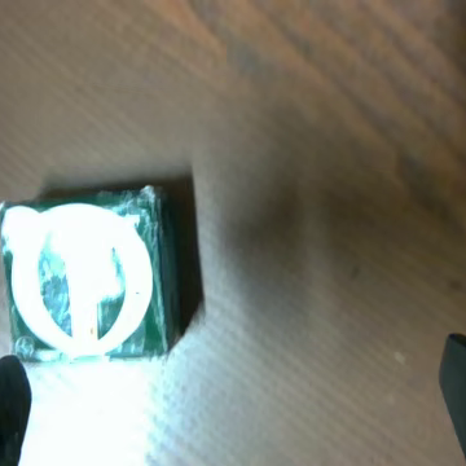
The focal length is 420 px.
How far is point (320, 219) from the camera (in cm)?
16.7
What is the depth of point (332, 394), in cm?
17.1
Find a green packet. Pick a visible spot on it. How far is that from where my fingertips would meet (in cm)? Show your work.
Where the fingertips would meet: pixel (221, 385), depth: about 9.5 cm
Green packet: pixel (87, 250), depth: about 15.4 cm
Forward = object depth - fingertip depth = 15.4 - 9.5 = 5.9 cm
Right of the fingertips: about -4.9 cm
Down from the fingertips: about -2.8 cm
Straight-line distance = sqrt(forward^2 + right^2 + down^2) = sqrt(5.9^2 + (-4.9)^2 + (-2.8)^2) = 8.2 cm
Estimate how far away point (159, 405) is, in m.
0.180
